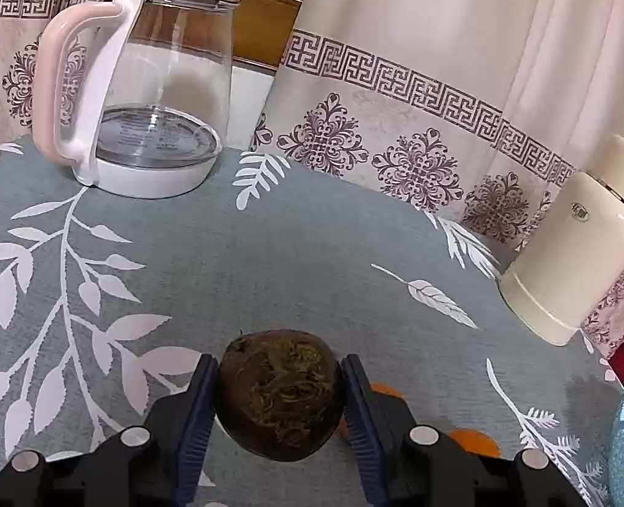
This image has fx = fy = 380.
the table at (280, 250) → the surface at (216, 67) length = 176 millimetres
measured depth of the dark brown fruit at (280, 403) = 98 millimetres
farther target (the surface at (413, 184), the table at (280, 250)) = The surface at (413, 184)
